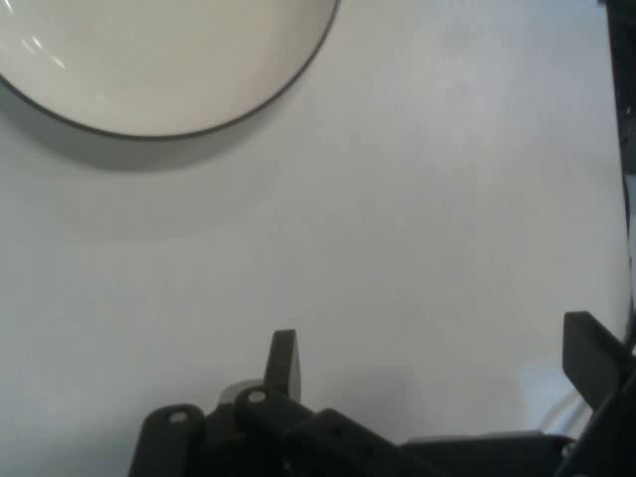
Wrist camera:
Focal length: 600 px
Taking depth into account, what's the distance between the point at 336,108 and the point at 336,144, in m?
0.019m
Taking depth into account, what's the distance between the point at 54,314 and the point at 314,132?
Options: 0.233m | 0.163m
0.163m
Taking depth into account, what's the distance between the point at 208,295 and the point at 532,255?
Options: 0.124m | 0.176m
0.176m
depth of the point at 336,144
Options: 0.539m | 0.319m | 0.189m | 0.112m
0.319m
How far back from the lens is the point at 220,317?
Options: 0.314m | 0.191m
0.314m
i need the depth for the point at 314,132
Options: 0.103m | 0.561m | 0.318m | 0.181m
0.318m
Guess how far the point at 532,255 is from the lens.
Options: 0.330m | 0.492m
0.330m
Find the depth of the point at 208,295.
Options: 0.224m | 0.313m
0.313m
